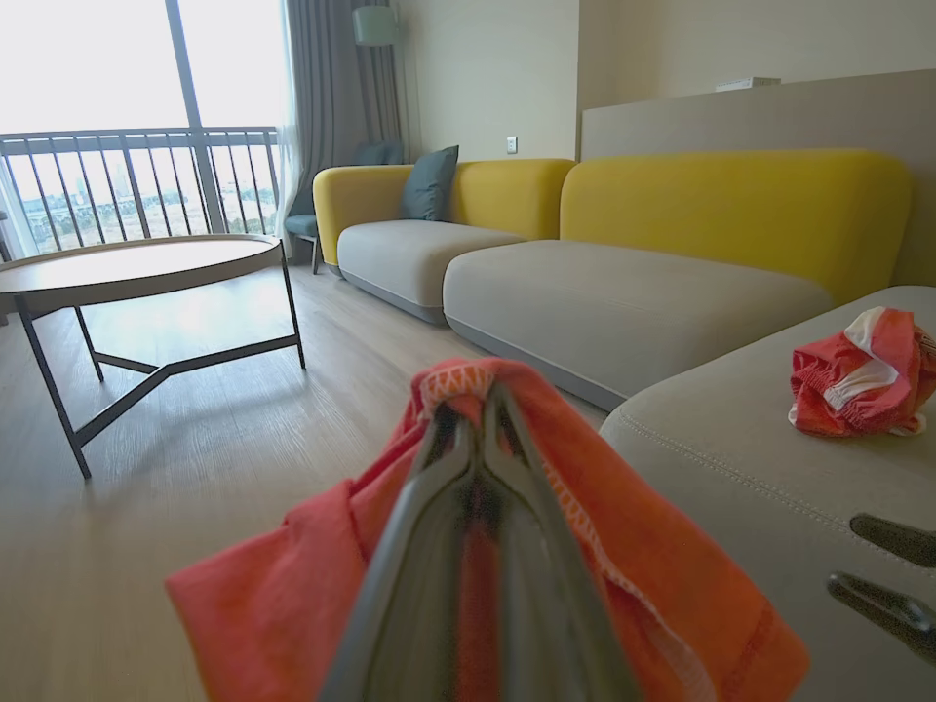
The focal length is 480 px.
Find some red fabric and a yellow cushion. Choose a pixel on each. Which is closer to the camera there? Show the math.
Red fabric: at (879, 410), depth: about 45.3 cm
Yellow cushion: at (798, 213), depth: about 118.8 cm
Comparison: 45.3 < 118.8
Closer to the camera: red fabric
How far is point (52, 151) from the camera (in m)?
2.650
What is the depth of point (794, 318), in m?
1.046
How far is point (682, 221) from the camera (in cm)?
147.5
